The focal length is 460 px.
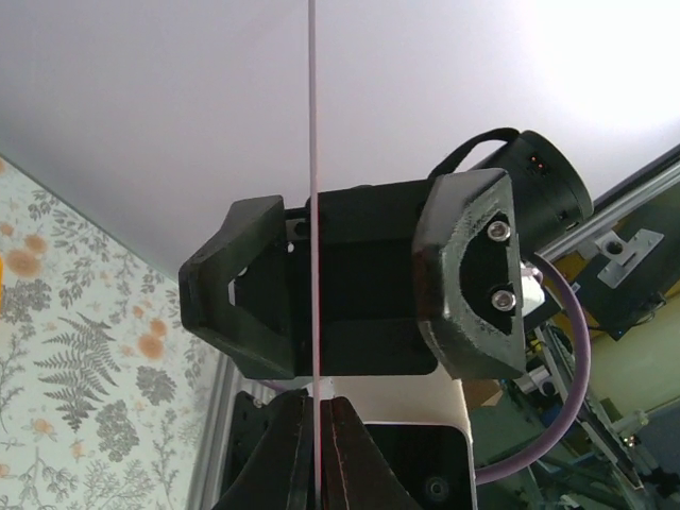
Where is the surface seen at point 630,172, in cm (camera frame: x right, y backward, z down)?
(48.3, -79.4, -13.7)

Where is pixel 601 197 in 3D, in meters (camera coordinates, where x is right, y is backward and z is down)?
(0.442, -0.805, -0.098)

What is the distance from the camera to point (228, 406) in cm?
68.5

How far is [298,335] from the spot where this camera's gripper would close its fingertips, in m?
0.076

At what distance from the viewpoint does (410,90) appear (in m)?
0.693

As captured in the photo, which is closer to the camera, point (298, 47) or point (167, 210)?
point (298, 47)

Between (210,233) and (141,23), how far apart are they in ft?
1.117

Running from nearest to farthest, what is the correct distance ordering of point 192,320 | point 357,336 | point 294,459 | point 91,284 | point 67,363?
point 294,459, point 192,320, point 357,336, point 67,363, point 91,284

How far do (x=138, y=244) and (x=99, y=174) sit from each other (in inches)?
5.19

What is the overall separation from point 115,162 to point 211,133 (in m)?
0.166

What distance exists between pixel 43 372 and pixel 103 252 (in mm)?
228

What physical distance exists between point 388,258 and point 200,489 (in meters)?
0.519

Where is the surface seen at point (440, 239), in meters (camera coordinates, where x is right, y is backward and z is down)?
(0.021, -0.097, -0.003)

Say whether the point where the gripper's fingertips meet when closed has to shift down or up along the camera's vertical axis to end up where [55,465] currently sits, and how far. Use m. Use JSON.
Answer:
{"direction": "down", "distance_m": 0.178}

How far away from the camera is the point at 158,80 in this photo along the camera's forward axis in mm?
657

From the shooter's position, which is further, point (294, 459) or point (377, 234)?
point (377, 234)

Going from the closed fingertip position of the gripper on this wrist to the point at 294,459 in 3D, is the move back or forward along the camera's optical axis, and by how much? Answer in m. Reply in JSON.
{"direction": "back", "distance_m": 0.030}

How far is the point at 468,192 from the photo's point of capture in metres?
0.130

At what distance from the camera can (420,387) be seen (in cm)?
18.2

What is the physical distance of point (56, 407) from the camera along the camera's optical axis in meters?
0.474

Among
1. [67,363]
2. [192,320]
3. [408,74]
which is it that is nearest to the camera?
[192,320]

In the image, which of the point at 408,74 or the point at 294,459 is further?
the point at 408,74

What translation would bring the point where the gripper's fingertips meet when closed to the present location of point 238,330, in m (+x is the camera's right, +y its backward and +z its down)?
(-0.021, -0.020, -0.015)

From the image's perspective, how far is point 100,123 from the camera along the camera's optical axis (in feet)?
2.229

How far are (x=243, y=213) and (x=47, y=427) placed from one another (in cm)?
45.2

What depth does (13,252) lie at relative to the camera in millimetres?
543

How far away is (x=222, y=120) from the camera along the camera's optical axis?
27.48 inches
